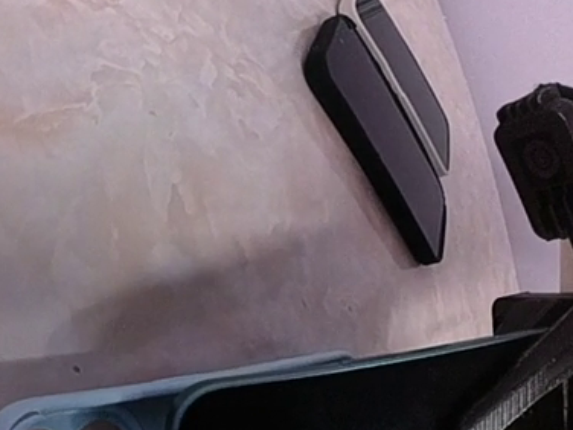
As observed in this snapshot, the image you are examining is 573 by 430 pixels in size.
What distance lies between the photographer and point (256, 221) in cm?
19.7

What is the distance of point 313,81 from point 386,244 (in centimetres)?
9.5

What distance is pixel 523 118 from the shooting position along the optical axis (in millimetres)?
182

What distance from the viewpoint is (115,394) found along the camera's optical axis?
0.383 ft

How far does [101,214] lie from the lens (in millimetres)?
140

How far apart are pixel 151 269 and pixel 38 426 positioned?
5.9 centimetres

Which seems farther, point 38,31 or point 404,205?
point 404,205

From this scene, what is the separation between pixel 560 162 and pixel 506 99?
56.5cm

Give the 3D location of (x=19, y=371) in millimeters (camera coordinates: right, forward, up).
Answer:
(-60, 107, -35)

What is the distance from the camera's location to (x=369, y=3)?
0.349 meters

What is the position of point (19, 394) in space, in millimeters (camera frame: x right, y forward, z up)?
(-60, 106, -40)

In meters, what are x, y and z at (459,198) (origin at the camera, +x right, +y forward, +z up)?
(0.148, 0.446, 0.015)

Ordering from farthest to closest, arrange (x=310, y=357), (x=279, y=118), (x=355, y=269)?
(x=355, y=269) > (x=279, y=118) > (x=310, y=357)

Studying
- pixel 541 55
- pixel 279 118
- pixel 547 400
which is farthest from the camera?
pixel 541 55

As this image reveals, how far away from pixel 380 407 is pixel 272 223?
91 millimetres

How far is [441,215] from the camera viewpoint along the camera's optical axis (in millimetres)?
354

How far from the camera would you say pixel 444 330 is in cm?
33.9

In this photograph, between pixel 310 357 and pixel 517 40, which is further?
pixel 517 40

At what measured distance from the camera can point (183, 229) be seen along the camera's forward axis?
6.49 inches

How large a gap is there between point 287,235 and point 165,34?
0.294 feet

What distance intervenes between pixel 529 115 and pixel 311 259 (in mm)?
104

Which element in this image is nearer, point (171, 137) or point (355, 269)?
point (171, 137)

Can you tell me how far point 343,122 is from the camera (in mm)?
271
